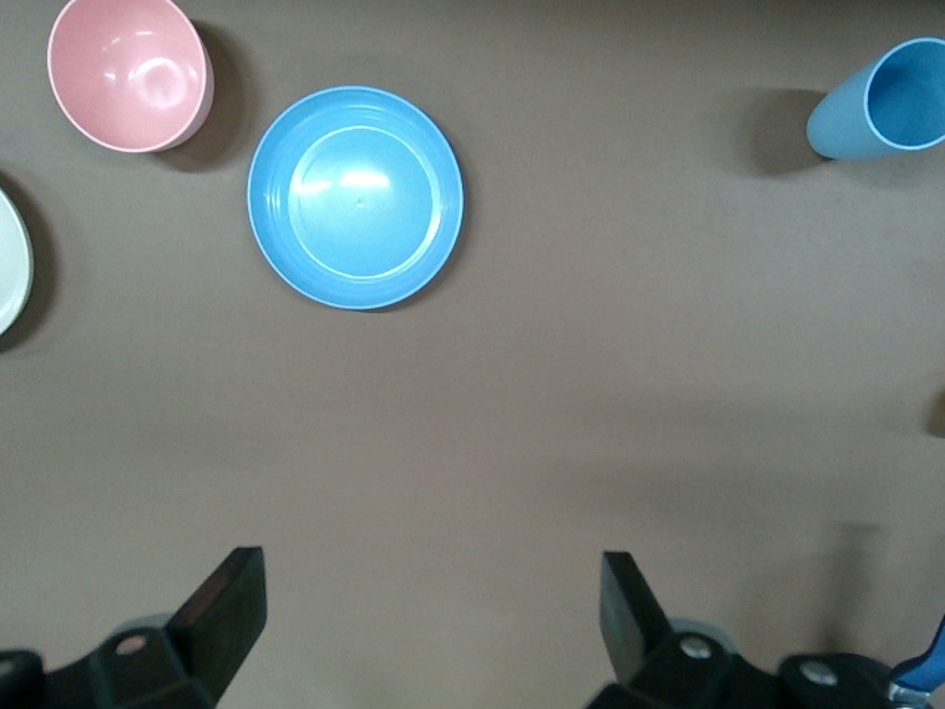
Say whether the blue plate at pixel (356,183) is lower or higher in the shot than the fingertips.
higher
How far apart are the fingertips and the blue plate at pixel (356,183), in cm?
44.2 cm
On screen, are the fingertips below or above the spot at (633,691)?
above
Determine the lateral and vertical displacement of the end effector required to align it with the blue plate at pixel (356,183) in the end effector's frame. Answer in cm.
left: 9.7 cm; up: 17.7 cm
